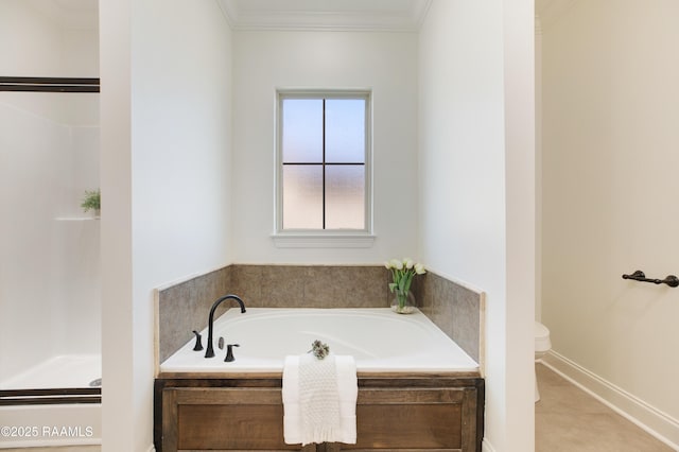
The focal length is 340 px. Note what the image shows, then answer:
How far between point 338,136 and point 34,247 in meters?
2.22

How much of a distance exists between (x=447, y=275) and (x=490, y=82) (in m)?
1.05

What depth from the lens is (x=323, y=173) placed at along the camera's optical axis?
9.18ft

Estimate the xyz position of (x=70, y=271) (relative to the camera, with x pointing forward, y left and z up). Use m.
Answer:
(2.36, 1.85, -0.31)

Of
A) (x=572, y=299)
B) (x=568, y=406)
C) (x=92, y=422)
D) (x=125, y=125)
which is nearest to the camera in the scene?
(x=125, y=125)

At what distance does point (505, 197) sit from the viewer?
135 cm

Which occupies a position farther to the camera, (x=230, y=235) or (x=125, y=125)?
(x=230, y=235)

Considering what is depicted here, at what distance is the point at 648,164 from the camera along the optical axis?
1939mm

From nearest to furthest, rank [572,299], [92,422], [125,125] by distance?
[125,125]
[92,422]
[572,299]

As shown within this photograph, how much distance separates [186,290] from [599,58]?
2938 millimetres

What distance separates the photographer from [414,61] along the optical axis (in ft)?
8.75

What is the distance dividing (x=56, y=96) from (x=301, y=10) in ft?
5.75

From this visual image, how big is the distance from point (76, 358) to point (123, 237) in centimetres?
165

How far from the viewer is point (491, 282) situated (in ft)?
4.77

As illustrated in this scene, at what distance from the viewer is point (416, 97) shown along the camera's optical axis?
2672mm

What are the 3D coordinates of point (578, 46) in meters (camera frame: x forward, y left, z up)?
(2.46, -1.71, 1.28)

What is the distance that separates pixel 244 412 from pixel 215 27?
7.58 ft

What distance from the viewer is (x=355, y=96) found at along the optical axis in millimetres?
2754

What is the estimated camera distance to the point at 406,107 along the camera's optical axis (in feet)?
8.75

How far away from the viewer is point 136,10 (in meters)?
1.35

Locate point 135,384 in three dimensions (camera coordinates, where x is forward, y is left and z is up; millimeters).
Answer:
(1331, 789, -613)

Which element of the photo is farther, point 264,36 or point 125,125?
point 264,36

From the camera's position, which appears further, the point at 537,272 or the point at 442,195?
the point at 537,272
